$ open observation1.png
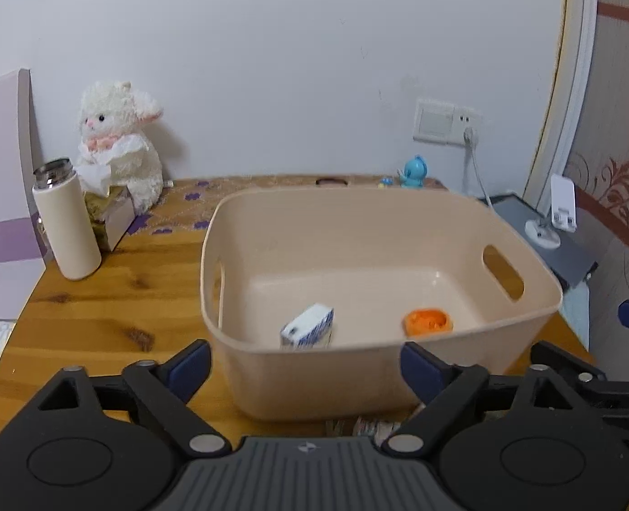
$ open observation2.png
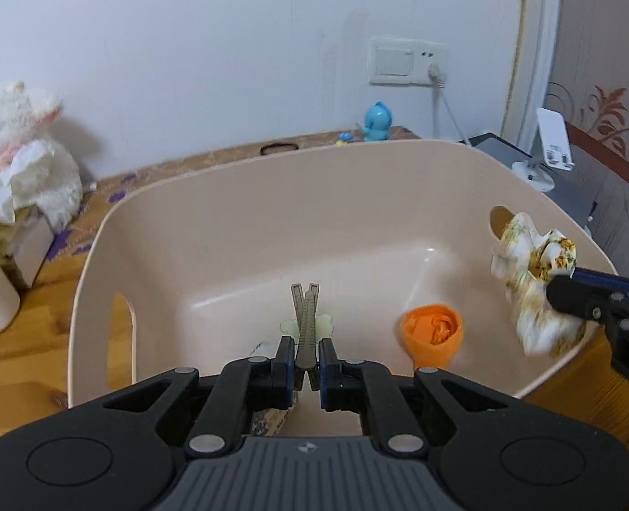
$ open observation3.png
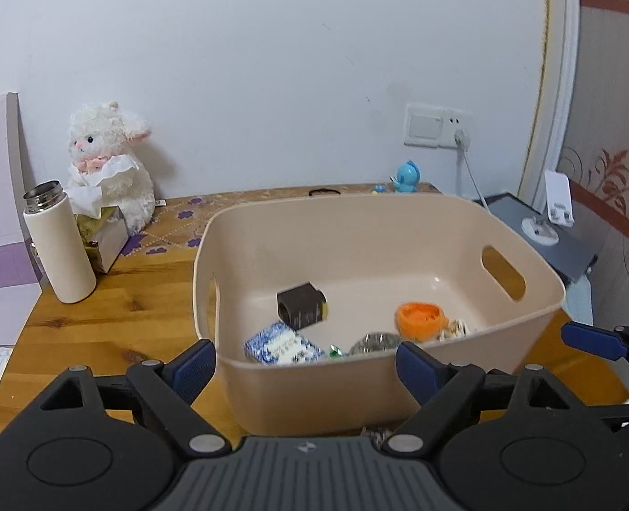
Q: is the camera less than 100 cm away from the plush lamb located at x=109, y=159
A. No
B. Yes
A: B
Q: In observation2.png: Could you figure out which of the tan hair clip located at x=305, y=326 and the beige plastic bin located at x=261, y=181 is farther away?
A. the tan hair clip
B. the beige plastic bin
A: B
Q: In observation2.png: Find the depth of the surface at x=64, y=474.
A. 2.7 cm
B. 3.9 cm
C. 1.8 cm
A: B
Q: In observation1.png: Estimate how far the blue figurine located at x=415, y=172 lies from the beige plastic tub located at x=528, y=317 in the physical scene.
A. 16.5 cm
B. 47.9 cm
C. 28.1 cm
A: B
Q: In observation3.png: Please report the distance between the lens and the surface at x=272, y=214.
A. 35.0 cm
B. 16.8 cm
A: A
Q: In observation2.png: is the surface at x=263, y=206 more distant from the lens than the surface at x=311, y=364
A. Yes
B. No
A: A
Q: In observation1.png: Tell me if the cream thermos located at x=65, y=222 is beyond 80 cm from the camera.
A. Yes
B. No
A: B
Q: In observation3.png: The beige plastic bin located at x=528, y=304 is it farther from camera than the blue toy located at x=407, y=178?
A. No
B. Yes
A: A
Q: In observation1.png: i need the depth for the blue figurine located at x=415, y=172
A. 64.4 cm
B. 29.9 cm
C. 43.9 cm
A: A
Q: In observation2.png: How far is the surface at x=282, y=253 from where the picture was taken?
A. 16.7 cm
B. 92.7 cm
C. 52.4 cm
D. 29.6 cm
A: D
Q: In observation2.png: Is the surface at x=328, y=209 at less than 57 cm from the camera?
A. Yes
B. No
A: A
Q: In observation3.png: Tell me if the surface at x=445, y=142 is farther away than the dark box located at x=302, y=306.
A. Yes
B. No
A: A
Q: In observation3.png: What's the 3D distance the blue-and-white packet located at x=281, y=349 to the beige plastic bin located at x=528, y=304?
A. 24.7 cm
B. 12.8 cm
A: A
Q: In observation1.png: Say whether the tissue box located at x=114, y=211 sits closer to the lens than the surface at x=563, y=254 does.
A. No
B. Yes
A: B
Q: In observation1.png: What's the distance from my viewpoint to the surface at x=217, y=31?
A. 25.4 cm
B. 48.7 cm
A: B
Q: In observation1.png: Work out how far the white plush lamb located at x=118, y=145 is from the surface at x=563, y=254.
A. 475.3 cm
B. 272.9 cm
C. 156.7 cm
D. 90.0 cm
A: D
